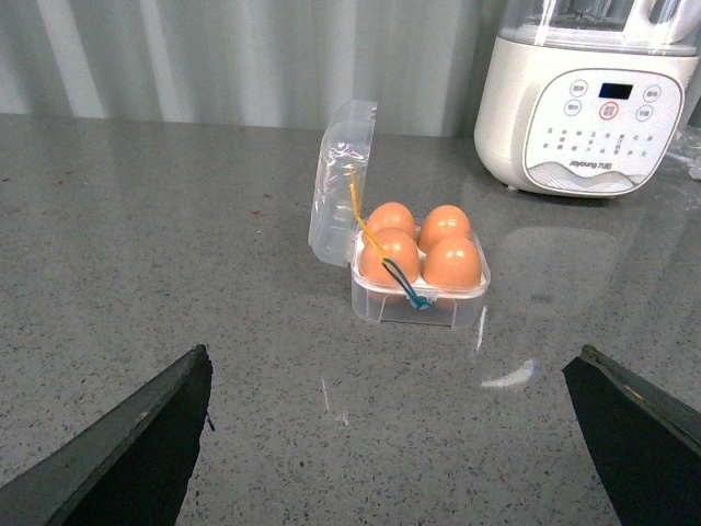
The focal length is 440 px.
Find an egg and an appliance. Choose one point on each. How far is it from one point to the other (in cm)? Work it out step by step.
Egg: at (446, 221), depth ~ 32.9 cm
Appliance: at (587, 77), depth ~ 43.1 cm
Gap in the image plane ~ 22.6 cm
Depth gap = 43.1 - 32.9 = 10.2 cm
Distance = sqrt(gap in the image plane**2 + depth gap**2) = sqrt(22.6**2 + 10.2**2) = 24.8 cm
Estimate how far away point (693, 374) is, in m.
0.286
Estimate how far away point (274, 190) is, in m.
0.509
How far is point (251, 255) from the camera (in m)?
0.382
